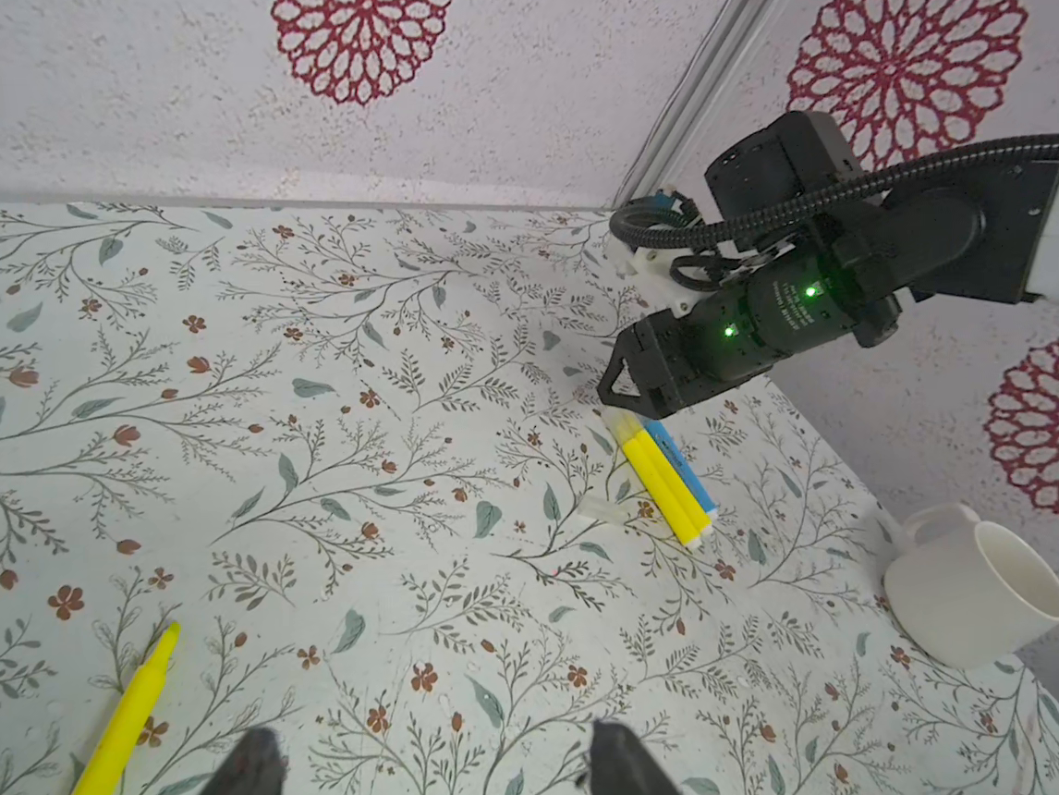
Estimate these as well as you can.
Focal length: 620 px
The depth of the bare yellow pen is 27.3 centimeters.
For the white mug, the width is 12.7 centimeters.
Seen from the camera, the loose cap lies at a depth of 48.7 centimeters.
